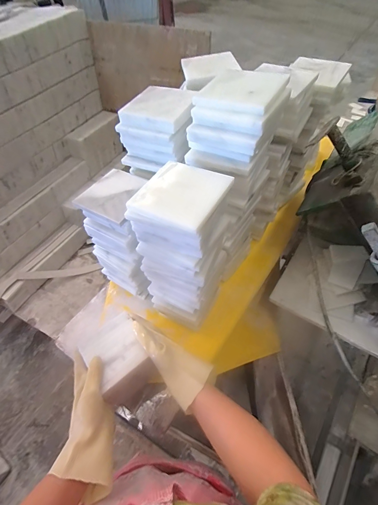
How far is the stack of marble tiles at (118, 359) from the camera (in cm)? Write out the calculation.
Edge pixels: (103, 324), (138, 391)
Actual span ≈ 13.9 cm
Span in pixels = sqrt((138 - 103)^2 + (391 - 324)^2) = 76 px
Focal length ≈ 270 px
Distance = focal length * actual span / span in pixels = 270 * 13.9 / 76 = 49.4 cm
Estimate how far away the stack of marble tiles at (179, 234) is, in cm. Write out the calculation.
Edge pixels: (182, 163), (167, 315)
Actual span ≈ 25.6 cm
Span in pixels = sqrt((182 - 167)^2 + (315 - 163)^2) = 153 px
Distance = focal length * actual span / span in pixels = 270 * 25.6 / 153 = 45.2 cm
